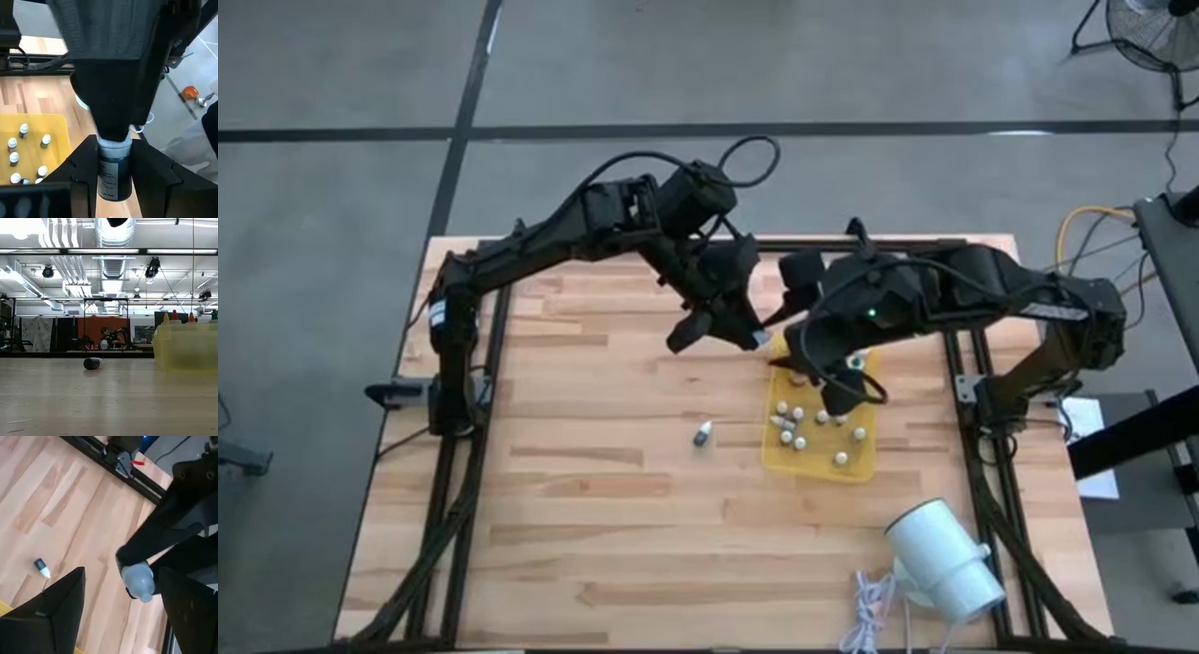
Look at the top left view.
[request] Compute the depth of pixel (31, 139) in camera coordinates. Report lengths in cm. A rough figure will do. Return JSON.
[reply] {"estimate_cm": 46}
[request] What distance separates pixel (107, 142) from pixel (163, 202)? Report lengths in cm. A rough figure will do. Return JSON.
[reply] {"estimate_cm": 3}
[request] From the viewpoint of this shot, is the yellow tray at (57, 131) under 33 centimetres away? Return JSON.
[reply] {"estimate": false}
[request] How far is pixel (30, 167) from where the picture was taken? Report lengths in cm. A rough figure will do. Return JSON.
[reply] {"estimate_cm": 42}
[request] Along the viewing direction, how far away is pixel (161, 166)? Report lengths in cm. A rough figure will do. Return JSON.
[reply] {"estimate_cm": 7}
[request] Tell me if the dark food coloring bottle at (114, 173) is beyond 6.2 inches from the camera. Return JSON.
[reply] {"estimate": false}
